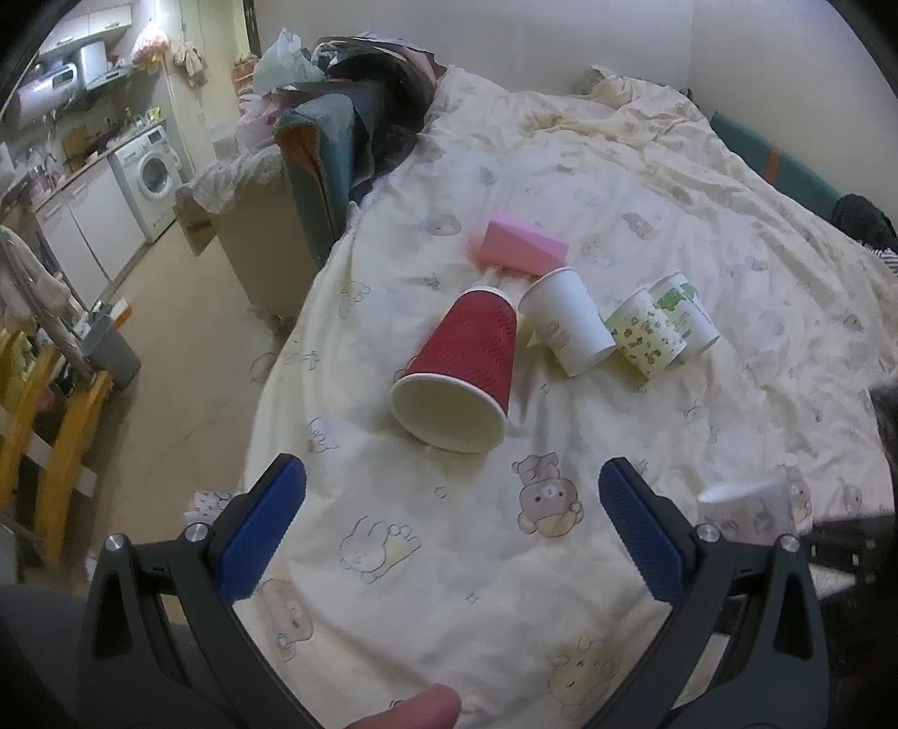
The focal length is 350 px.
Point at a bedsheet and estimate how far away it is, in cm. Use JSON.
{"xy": [409, 573], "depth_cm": 19.5}
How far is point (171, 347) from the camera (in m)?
1.055
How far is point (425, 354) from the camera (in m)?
0.241
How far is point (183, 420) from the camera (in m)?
0.868
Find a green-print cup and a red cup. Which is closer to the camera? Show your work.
Green-print cup: at (646, 337), depth ~ 27.9 cm
Red cup: at (450, 401), depth ~ 22.6 cm
Compare the depths: 22.6 < 27.9
Closer to the camera: red cup
